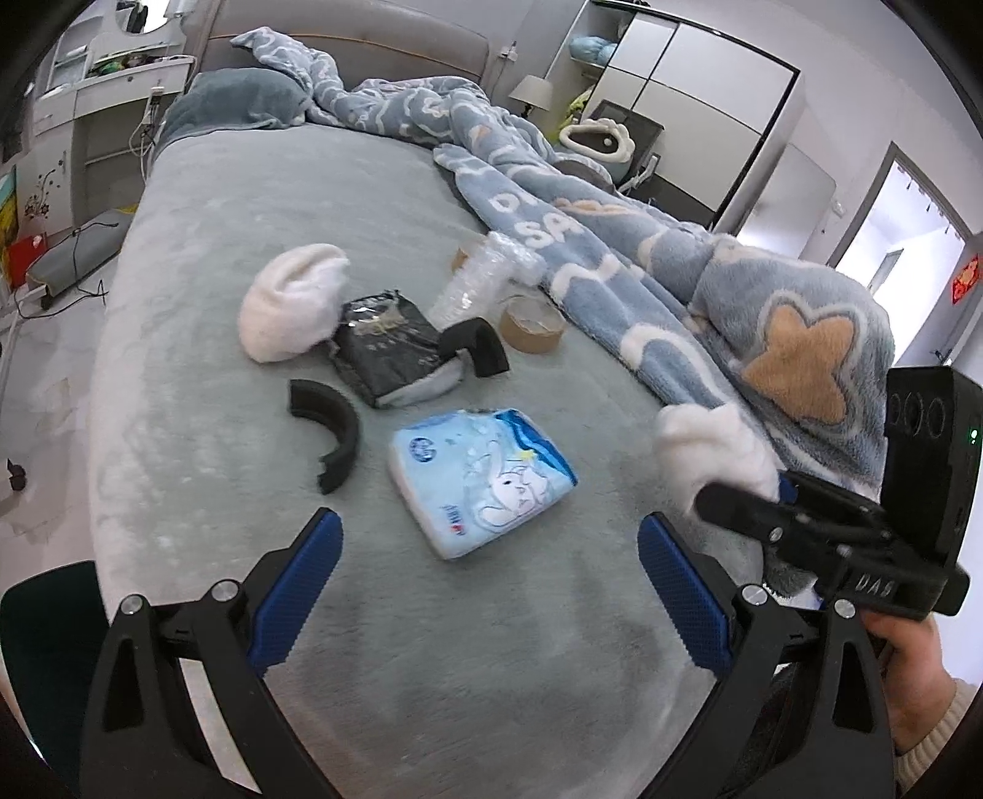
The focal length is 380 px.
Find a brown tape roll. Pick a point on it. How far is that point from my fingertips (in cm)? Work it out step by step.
Where the fingertips would meet: pixel (488, 505), depth ≈ 13.1 cm
Brown tape roll: pixel (532, 323), depth ≈ 25.8 cm
Ahead = object depth - fingertip depth = 25.8 - 13.1 = 12.7 cm
Right of the fingertips ≈ 3.1 cm
Down from the fingertips ≈ -9.3 cm
Straight-line distance = sqrt(ahead^2 + right^2 + down^2) = sqrt(12.7^2 + 3.1^2 + (-9.3)^2) = 16.0 cm
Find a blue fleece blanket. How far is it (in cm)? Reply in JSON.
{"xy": [707, 295], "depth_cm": 28.4}
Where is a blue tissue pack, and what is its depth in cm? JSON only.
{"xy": [483, 477], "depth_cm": 14.2}
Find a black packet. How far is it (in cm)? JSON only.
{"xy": [387, 345], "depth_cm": 18.9}
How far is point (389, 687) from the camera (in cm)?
9.6
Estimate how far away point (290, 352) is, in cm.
16.5
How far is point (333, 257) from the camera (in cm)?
17.4
